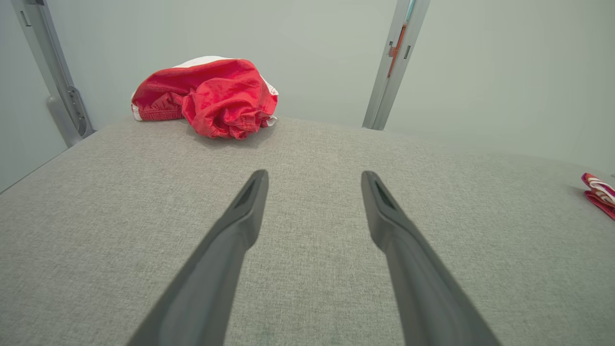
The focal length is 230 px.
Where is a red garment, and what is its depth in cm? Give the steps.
Pixel: (216, 92)
Endpoints: (135, 91), (277, 102)
Size in pixels = √((277 - 135)² + (102 - 91)²) = 142 px
Physical size ≈ 21.5 cm
Distance from the camera = focal length · physical size / size in pixels = 230 · 21.5 / 142 = 34.8 cm
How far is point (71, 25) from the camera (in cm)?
62.6
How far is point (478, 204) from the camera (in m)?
0.295
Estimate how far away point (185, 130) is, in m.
0.358
